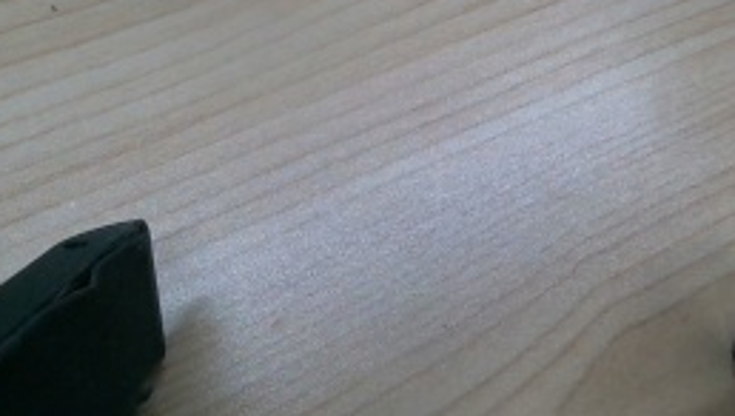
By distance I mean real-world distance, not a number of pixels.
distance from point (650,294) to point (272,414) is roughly 66 millimeters
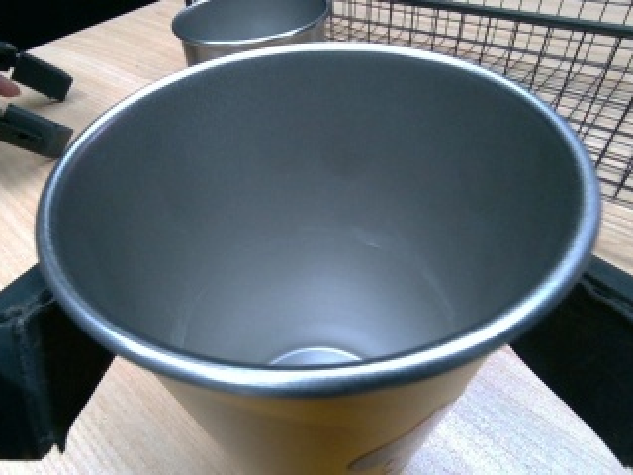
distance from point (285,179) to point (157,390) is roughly 101 millimeters
